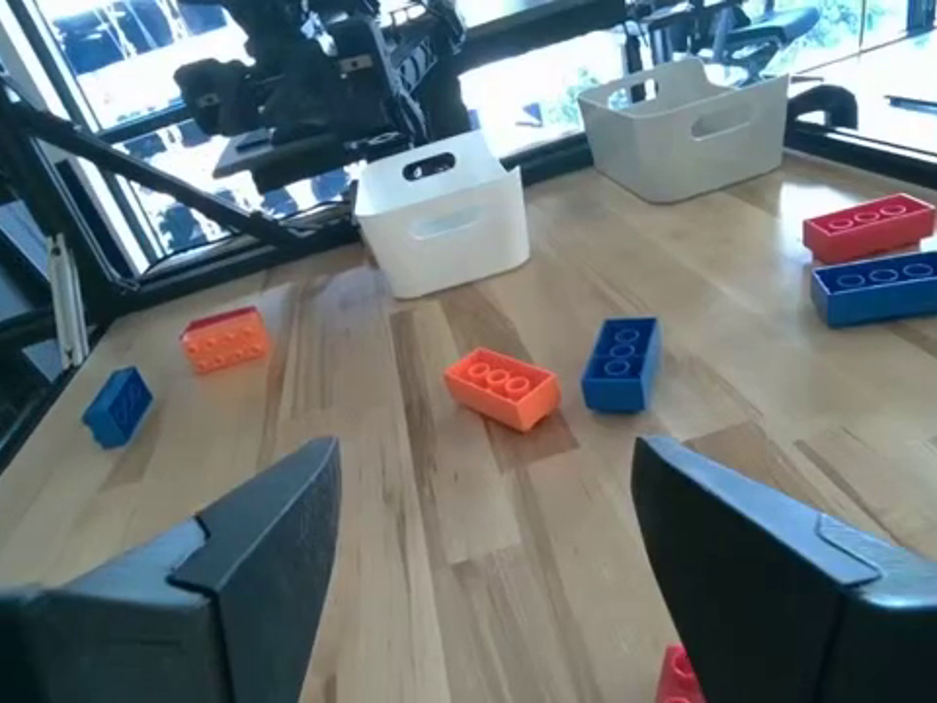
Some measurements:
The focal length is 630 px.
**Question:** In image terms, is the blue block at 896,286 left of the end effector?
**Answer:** No

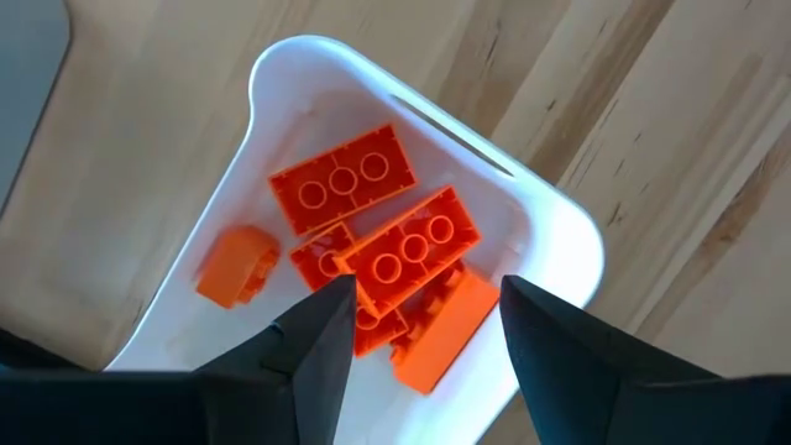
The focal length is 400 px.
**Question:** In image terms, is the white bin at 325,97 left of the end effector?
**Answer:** Yes

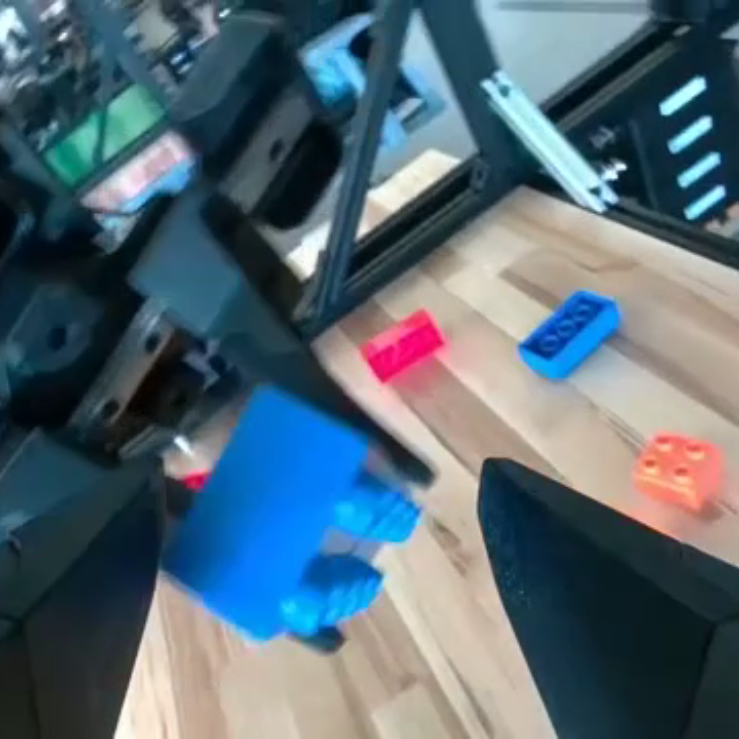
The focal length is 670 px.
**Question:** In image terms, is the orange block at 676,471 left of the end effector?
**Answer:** No

